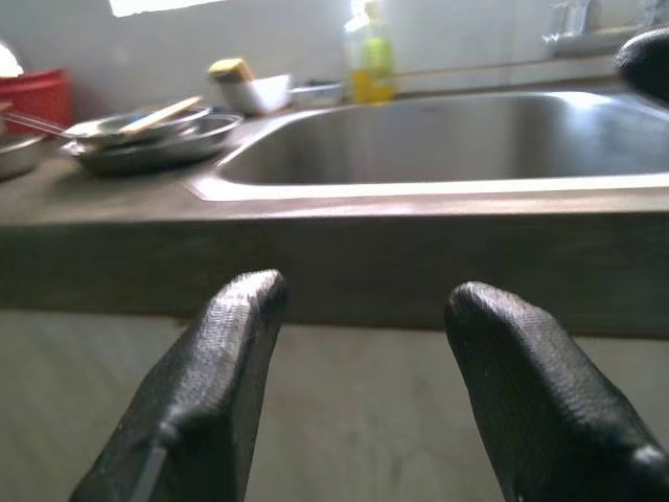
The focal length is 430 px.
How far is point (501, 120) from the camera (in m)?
0.676
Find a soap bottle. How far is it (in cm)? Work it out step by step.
Location: (368, 44)
Endpoints: (347, 52), (391, 50)
Span in the image = √((391 - 347)² + (52 - 50)²) = 44 px
Real span ≈ 7.4 cm
Distance = focal length · real span / span in the image = 430 · 7.4 / 44 = 72.3 cm
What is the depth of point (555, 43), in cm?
67.7
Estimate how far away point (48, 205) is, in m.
0.346
